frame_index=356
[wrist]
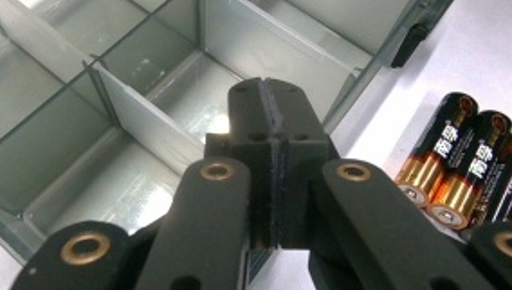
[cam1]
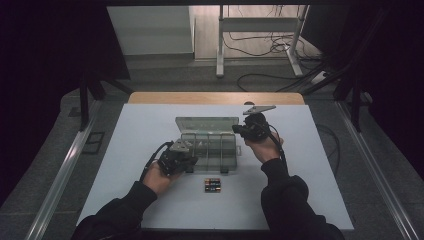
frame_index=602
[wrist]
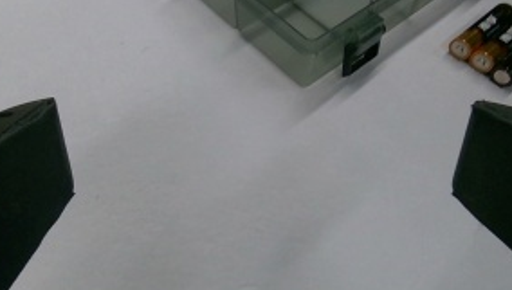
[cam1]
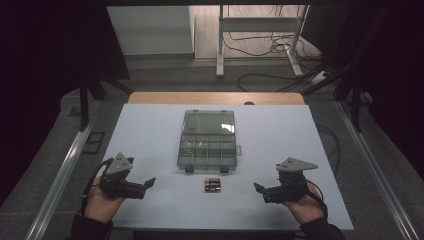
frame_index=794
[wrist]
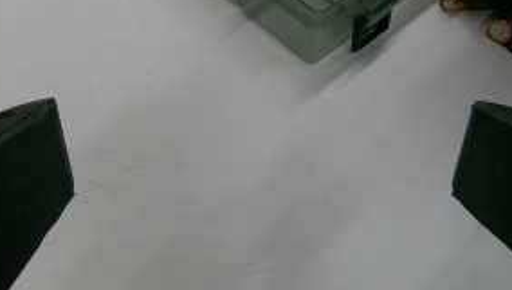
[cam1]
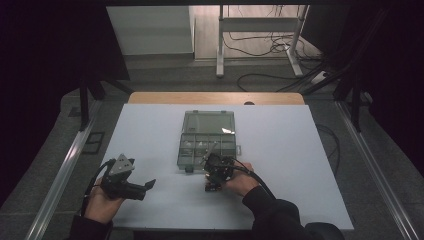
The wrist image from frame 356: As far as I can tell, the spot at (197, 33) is 15.6 cm from the camera.
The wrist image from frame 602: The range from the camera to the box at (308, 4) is 25.9 cm.
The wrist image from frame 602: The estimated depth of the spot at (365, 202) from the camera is 20.0 cm.
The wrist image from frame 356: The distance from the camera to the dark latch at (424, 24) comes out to 15.1 cm.
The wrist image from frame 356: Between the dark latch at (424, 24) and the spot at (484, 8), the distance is 7.4 cm.
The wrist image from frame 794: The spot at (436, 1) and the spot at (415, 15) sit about 2.0 cm from each other.
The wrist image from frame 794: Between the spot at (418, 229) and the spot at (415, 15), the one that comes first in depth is the spot at (418, 229).
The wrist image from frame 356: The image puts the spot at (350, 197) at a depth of 6.3 cm.
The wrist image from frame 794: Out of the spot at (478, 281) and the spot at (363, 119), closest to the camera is the spot at (478, 281).
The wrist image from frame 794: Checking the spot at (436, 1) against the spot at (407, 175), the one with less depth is the spot at (407, 175).
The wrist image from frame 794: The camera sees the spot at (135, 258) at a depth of 17.5 cm.
